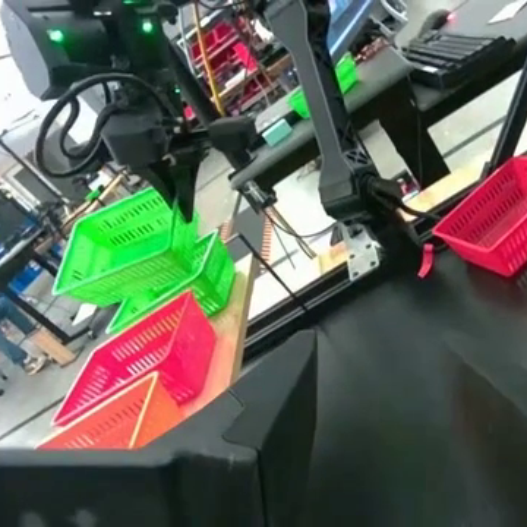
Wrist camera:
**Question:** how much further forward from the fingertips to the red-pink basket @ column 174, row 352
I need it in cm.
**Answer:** 28.3 centimeters

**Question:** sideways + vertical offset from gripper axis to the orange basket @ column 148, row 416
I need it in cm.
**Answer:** left by 15.7 centimeters / down by 17.8 centimeters

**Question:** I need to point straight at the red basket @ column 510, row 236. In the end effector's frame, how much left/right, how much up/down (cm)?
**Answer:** right by 17.5 centimeters / down by 8.7 centimeters

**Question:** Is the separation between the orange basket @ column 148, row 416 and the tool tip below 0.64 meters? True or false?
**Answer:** true

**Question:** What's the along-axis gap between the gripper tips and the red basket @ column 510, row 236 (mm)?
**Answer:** 394 millimeters

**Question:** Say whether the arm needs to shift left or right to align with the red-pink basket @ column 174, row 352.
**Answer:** left

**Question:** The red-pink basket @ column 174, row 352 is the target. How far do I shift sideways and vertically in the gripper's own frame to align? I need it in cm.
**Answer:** left by 15.9 centimeters / down by 16.4 centimeters

